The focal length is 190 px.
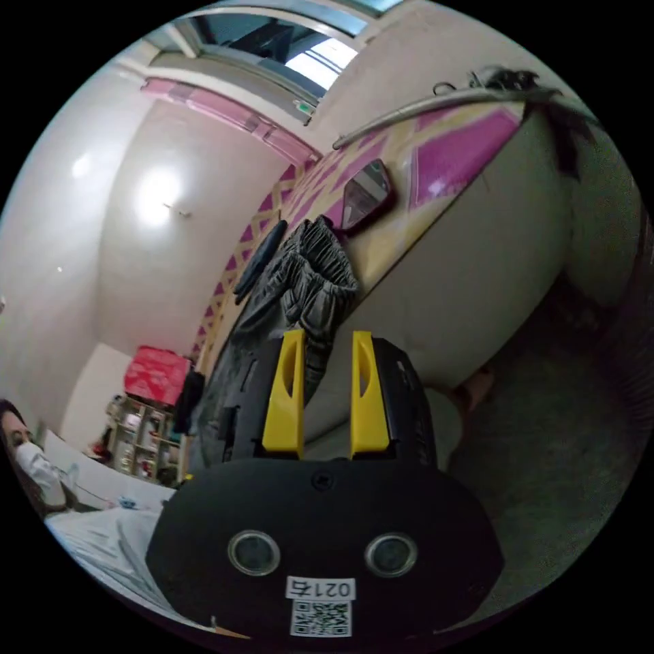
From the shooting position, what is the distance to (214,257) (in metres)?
2.06

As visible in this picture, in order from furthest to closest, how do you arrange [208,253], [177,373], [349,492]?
[177,373] > [208,253] > [349,492]

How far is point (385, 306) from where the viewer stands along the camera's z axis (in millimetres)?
211

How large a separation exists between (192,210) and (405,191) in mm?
2469

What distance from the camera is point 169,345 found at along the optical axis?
107.08 inches

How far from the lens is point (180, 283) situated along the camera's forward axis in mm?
2137

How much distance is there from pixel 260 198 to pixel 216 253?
85.8 centimetres

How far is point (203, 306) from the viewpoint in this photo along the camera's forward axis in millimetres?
2450

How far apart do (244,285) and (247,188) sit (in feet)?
5.61

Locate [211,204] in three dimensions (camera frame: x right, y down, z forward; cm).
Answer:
(-131.6, -141.9, 163.4)

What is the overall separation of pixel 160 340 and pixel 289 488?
389.5 cm

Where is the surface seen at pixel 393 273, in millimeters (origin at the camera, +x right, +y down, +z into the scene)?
(66, -60, 188)

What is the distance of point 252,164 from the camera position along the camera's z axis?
146.6 cm

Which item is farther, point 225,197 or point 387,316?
point 225,197

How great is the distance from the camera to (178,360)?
2.84 meters

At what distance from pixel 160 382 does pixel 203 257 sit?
7.234 feet

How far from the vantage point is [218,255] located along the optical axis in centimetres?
206.6

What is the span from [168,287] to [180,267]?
15.09 inches

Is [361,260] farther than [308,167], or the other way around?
[308,167]

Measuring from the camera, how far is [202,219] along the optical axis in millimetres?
1714

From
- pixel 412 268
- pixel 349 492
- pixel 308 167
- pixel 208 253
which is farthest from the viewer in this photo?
pixel 208 253

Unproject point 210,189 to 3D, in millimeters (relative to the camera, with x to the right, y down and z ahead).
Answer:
(-1298, -1540, 1517)

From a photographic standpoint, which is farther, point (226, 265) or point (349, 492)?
point (226, 265)
